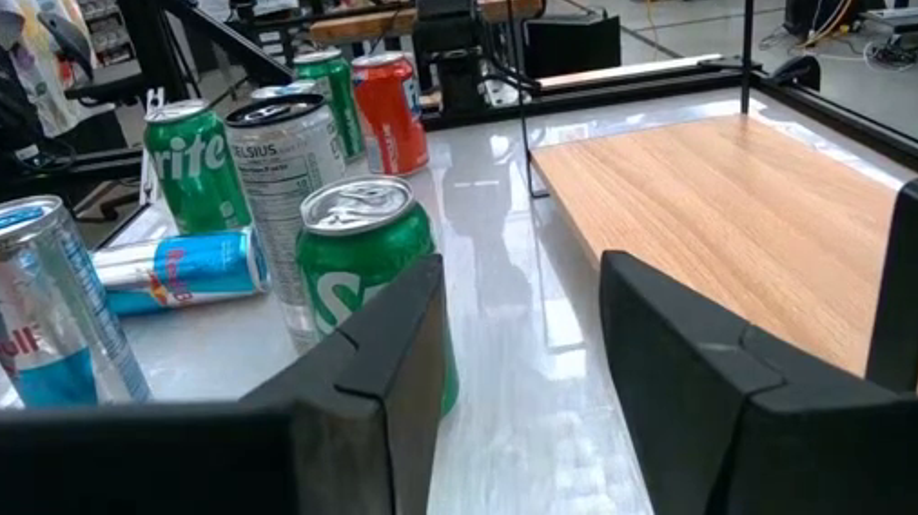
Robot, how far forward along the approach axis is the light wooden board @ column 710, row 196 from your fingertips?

26.4 centimetres

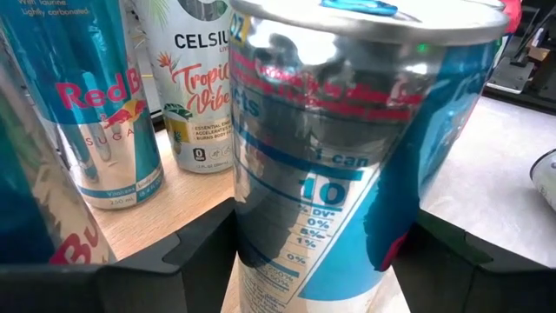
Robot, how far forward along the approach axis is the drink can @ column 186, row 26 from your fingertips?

6.4 centimetres

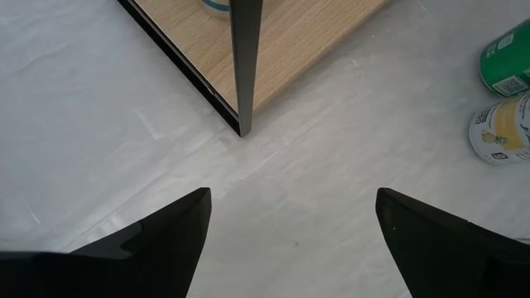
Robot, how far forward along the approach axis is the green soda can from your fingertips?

15.4 centimetres

